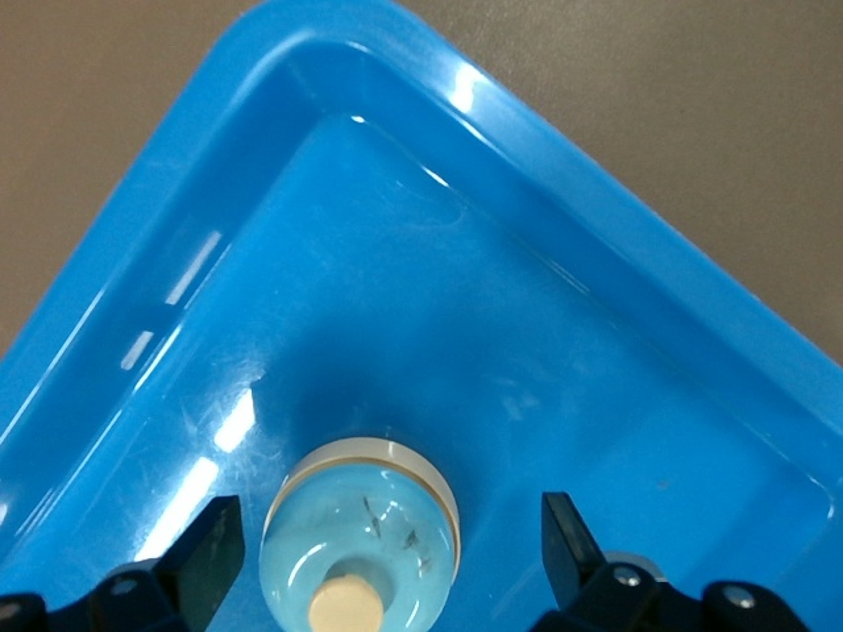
Relative to the gripper, is the tray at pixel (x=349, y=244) on the left? True or false?
Answer:
true
Check the distance from my fingertips to the cream button.
Answer:
approximately 1.4 in
Measure how far the glossy light-blue dome-shaped bell is from the gripper's fingertips.
Answer:
approximately 0.9 in
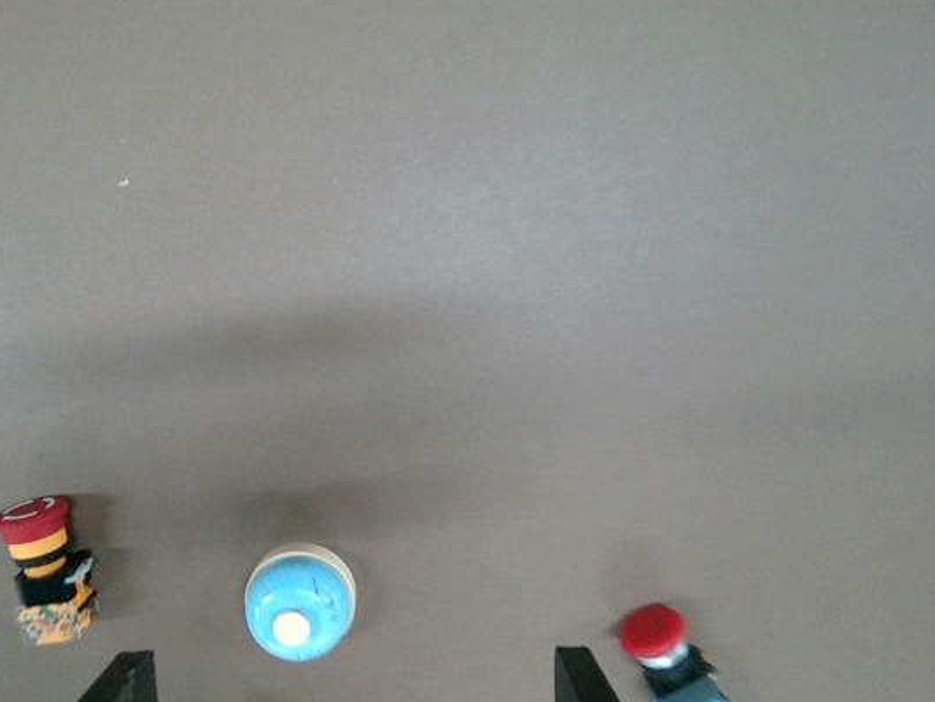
Relative to the gripper, is the glossy light-blue dome-shaped bell at pixel (x=300, y=596) on the left? True or false?
Answer:
true
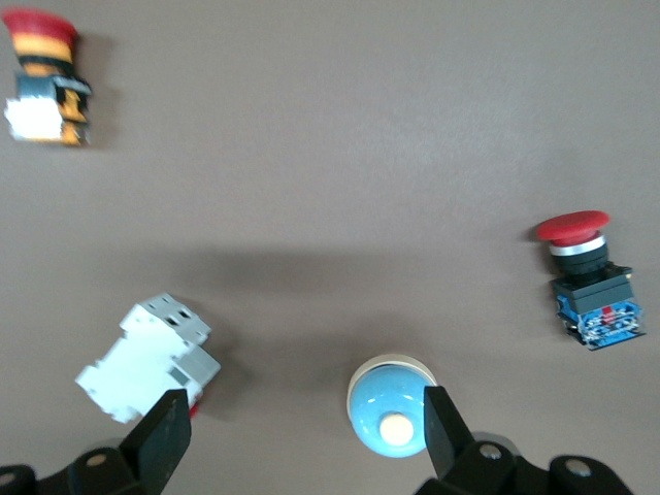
Relative to the gripper, is the red-capped push button at pixel (x=571, y=229) on the left? True or false?
Answer:
false
